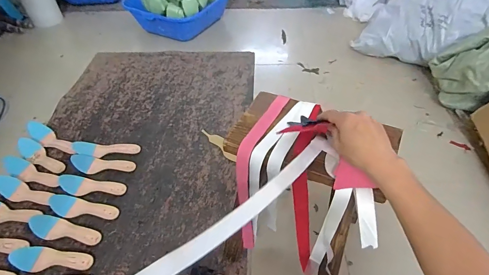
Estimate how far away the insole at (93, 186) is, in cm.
105.0
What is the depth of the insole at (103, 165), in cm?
110.4
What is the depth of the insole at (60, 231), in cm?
93.7
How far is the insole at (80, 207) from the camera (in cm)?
98.7
